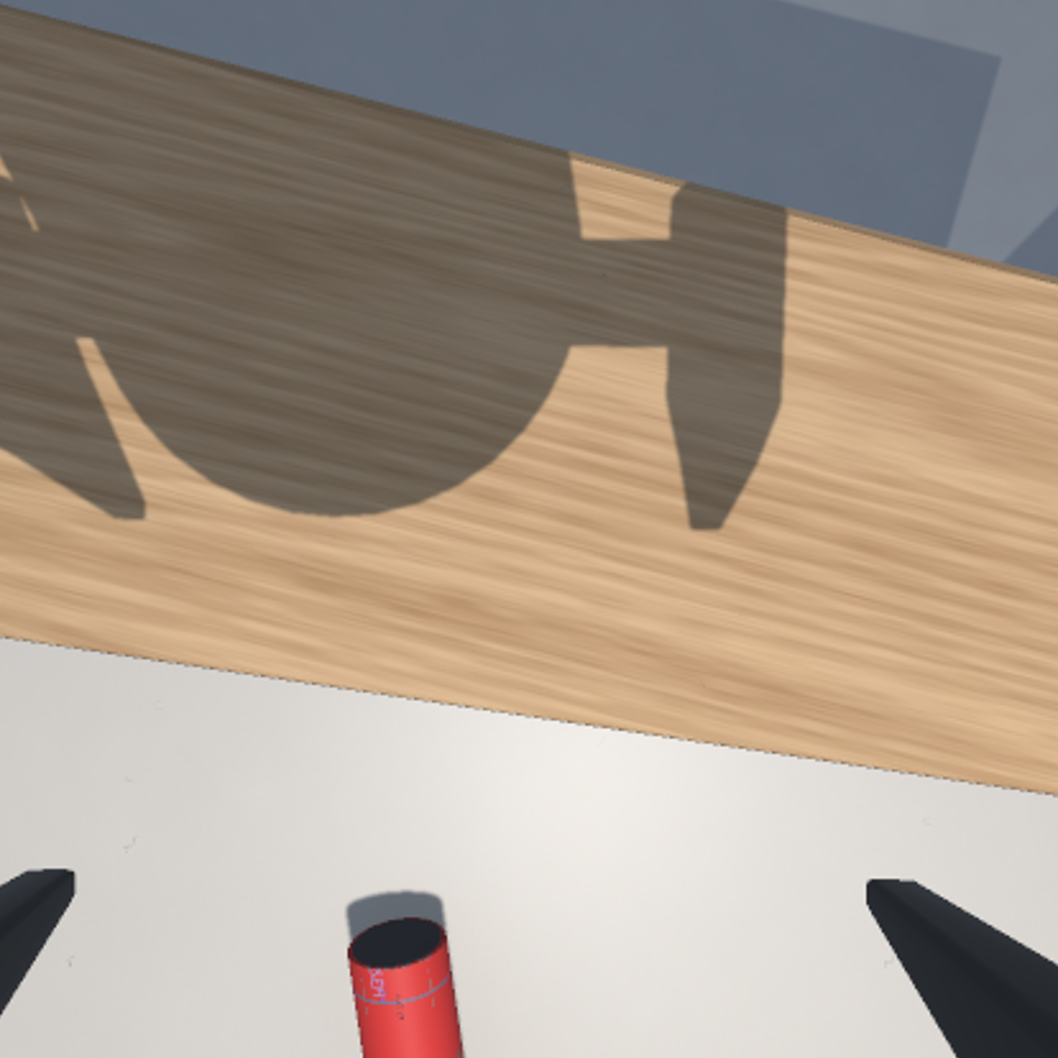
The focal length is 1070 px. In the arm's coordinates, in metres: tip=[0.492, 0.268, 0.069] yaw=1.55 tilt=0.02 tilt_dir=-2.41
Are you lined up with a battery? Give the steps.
Battery: pixel (412, 1046)
Going straight down, the gripper lands at: (479, 686)
Error right in the image ≈ -0.013 m
Error up in the image ≈ -0.068 m
Image right, in the arm's axes = (cos(yaw), sin(yaw)) = (cos(1.55), sin(1.55)) = (0.021, 1.000)
Image up, in the arm's axes = (-sin(yaw), cos(yaw)) = (-1.000, 0.021)
Move = error right * image right + error up * image up = -0.013 * (0.021, 1.000) + (-0.068) * (-1.000, 0.021) = (0.068, -0.014) m
Target = tip + move = (0.492, 0.268) + (0.068, -0.014) = (0.560, 0.254) m
Length of the move = sqrt(0.068^2 + (-0.014)^2) = 0.069 m
Lined up (within 0.02 m)? 0.069 >= 0.02, so no
